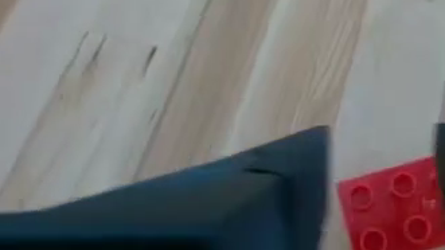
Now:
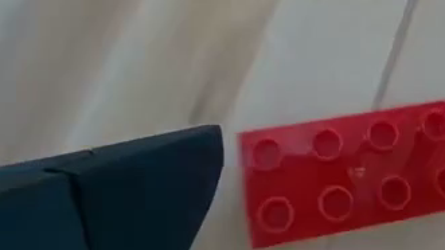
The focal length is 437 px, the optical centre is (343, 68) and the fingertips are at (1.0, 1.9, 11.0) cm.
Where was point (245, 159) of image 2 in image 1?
[344, 203]
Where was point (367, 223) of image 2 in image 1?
[443, 242]
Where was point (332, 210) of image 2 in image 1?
[415, 234]
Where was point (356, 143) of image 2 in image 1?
[426, 181]
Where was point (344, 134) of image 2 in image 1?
[416, 175]
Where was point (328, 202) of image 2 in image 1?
[411, 228]
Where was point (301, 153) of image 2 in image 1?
[386, 194]
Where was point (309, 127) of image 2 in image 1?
[389, 172]
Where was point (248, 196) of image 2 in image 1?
[350, 231]
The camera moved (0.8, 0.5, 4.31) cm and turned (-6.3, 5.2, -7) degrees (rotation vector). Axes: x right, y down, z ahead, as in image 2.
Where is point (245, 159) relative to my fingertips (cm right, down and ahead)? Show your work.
In image 1: (344, 203)
Lens distortion: small
With the camera's turn undone = (344, 203) rotated by (6.3, -5.2, 7) degrees = (292, 149)
Disparity in x = 292 - 245 = 47 px
Pixels from centre = 292 - 343 = -51 px
Depth = (focal length * move right - pixels from centre * move ahead) / disparity = (437 * 0.8 - (-51) * 4.31) / 47 = (349.6 - (-219.81)) / 47 = 569.41 / 47 = 12.1 cm
Right of the camera = (x - centre x) * depth / focal length = (245 - 343) * 12.1 / 437 = -2.7 cm
Down from the camera = (y - centre y) * depth / focal length = (159 - 68) * 12.1 / 437 = 2.5 cm
Offset = (right, down, depth) - fingertips = (-2.7, 2.5, 12.1) - (1.0, 1.9, 11.0) = (-3.7, 0.6, 1.1) cm
Would the fingertips close on that exact spot? maybe
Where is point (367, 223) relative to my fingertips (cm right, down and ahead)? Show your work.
In image 1: (443, 242)
Lens distortion: small
With the camera's turn undone = (443, 242) rotated by (6.3, -5.2, 7) degrees = (381, 194)
Disparity in y = 194 - 223 = -29 px
Pixels from centre = 194 - 68 = 126 px
Depth = (focal length * move down - pixels from centre * move ahead) / disparity = (437 * 0.5 - 126 * 4.31) / (-29) = (218.5 - 543.06) / (-29) = -324.56 / (-29) = 11.2 cm
Right of the camera = (x - centre x) * depth / focal length = (367 - 343) * 11.2 / 437 = 0.6 cm
Down from the camera = (y - centre y) * depth / focal length = (223 - 68) * 11.2 / 437 = 4.0 cm
Offset = (right, down, depth) - fingertips = (0.6, 4.0, 11.2) - (1.0, 1.9, 11.0) = (-0.4, 2.1, 0.2) cm
Would the fingertips close on that exact spot? no
